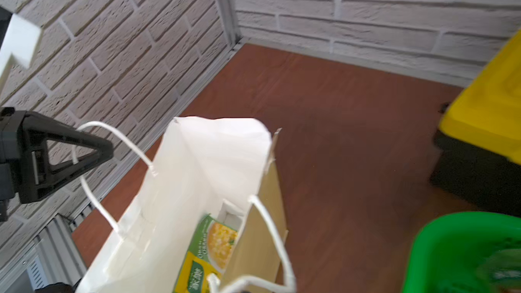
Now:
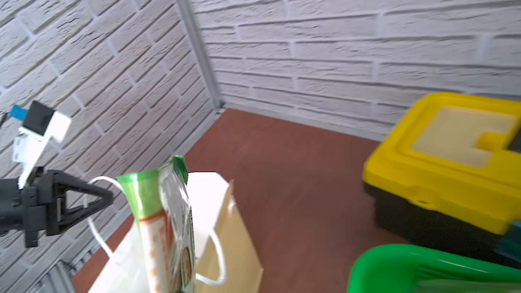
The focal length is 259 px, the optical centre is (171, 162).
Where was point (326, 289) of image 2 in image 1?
[364, 256]
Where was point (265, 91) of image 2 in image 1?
[295, 20]
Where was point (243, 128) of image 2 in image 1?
[263, 68]
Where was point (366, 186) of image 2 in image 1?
[439, 138]
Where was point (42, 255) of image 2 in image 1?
[37, 210]
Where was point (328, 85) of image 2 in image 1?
[384, 8]
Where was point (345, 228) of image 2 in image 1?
[389, 187]
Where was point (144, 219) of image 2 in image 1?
moved
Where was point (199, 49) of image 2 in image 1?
out of view
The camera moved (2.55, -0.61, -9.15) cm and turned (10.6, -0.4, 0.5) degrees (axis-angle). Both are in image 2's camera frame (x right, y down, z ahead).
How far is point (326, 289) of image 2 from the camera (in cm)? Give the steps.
In image 1: (364, 256)
Lens distortion: small, but non-square pixels can throw off triangulation
Estimated depth ~ 44.4 cm
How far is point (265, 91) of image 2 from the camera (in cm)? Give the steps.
In image 1: (295, 20)
Lens distortion: small, but non-square pixels can throw off triangulation
Estimated depth ~ 74.7 cm
